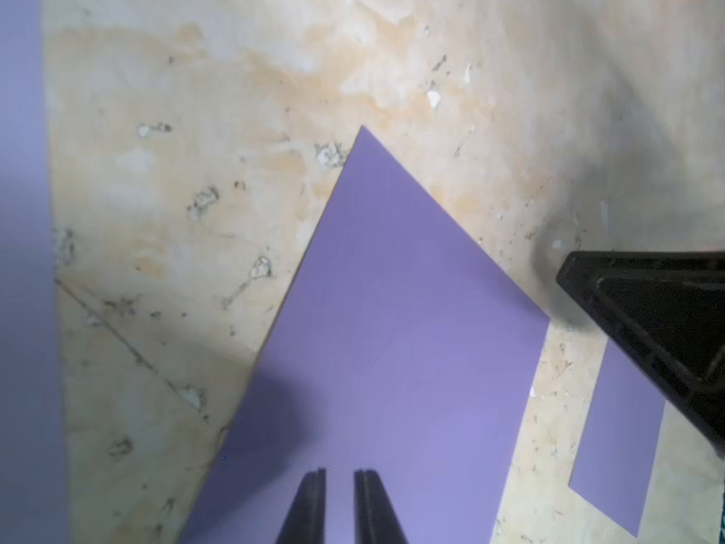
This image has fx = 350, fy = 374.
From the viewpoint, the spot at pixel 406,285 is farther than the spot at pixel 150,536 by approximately 51 mm.
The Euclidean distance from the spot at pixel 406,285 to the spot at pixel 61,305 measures 103 mm.
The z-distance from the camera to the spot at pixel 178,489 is 88 mm.
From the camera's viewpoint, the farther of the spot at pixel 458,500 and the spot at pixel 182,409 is the spot at pixel 458,500.
